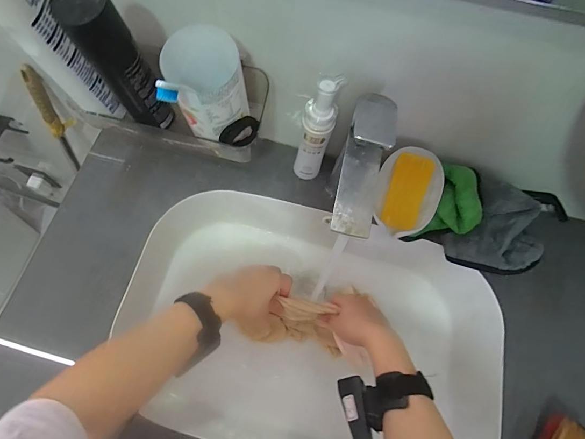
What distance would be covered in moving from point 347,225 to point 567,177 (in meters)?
0.327

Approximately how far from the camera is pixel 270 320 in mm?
563

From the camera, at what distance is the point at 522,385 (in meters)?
0.467

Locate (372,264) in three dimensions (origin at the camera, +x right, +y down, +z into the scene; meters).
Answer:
(0.140, 0.080, 0.613)

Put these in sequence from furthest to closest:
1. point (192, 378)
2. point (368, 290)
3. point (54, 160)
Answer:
point (54, 160)
point (368, 290)
point (192, 378)

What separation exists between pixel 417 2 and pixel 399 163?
18.6cm

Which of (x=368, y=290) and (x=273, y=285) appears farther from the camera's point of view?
(x=368, y=290)

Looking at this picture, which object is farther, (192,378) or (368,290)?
(368,290)

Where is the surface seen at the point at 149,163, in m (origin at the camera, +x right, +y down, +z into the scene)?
(-0.227, -0.089, 0.524)

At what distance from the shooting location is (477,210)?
1.533 ft

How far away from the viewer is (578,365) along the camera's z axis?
0.480 metres

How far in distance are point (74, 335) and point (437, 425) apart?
1.429 feet

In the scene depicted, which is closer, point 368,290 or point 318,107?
point 318,107

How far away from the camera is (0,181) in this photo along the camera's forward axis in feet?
3.155

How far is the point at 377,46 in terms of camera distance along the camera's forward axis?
389 mm

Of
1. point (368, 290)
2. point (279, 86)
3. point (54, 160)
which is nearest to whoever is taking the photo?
point (279, 86)

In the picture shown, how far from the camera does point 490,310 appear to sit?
19.48 inches

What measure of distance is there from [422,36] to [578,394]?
494mm

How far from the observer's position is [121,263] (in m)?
0.467

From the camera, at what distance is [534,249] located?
471mm

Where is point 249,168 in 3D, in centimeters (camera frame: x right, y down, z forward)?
(-6.9, -8.0, 53.5)

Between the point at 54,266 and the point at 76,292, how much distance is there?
0.047 m

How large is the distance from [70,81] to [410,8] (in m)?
0.372
